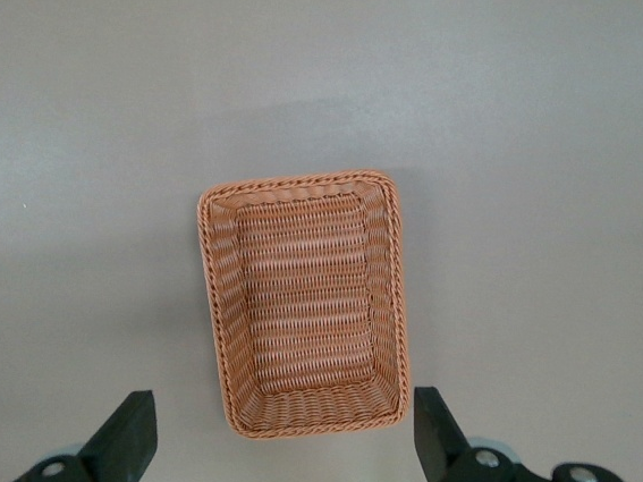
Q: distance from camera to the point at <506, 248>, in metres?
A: Around 0.603 m
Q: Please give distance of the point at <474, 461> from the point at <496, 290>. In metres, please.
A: Around 0.549 m
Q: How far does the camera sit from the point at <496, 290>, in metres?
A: Around 0.613 m
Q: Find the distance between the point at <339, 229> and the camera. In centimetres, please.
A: Around 59.1 cm
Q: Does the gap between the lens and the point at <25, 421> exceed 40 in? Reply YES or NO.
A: NO
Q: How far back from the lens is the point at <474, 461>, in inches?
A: Around 4.1 in
